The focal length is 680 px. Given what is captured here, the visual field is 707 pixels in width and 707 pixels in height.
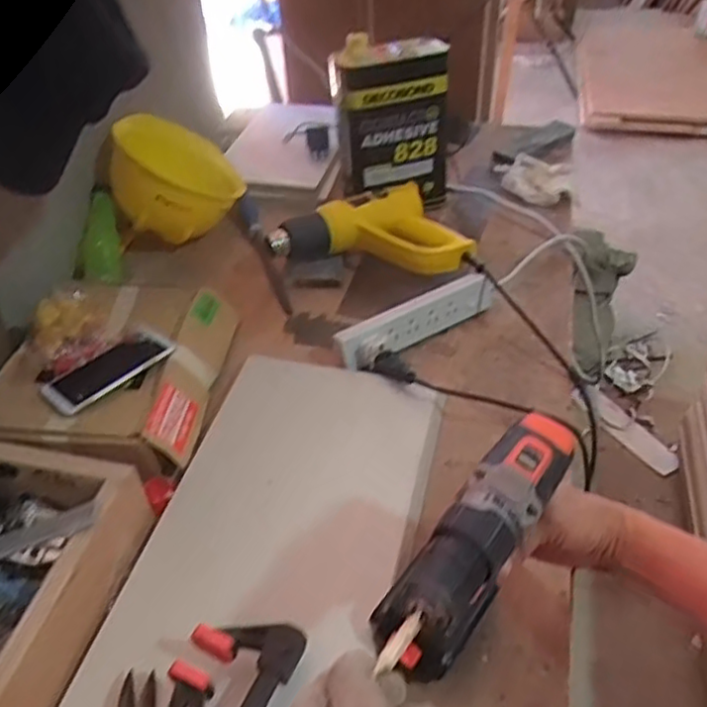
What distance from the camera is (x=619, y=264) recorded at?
1.826 meters

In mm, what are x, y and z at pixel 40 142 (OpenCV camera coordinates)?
(-296, -200, 639)

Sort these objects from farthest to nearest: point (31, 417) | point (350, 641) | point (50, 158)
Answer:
point (31, 417) → point (50, 158) → point (350, 641)

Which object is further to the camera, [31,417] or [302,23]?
[302,23]

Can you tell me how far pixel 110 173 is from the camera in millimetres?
1005

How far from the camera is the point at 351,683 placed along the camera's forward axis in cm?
34.3

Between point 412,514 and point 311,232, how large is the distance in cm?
45.1

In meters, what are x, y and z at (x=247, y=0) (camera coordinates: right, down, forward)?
(-0.200, -0.665, 1.272)

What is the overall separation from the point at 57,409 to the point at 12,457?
92mm

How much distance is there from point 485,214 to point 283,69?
604 millimetres

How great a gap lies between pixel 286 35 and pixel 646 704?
4.948 ft

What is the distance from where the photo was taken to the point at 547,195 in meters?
1.097

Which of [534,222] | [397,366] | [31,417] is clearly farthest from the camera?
[534,222]

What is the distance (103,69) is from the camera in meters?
0.607

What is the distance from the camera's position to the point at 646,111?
251.4 cm

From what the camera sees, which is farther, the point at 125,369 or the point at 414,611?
the point at 125,369

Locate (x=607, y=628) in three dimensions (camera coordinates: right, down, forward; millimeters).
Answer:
(484, 524, 1287)

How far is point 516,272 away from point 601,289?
101.6 centimetres

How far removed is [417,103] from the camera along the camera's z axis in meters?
1.019

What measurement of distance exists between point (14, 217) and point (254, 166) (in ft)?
1.765

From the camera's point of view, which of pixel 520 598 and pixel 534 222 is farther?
pixel 534 222

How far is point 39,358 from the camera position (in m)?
0.787

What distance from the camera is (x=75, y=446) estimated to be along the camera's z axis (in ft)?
2.270
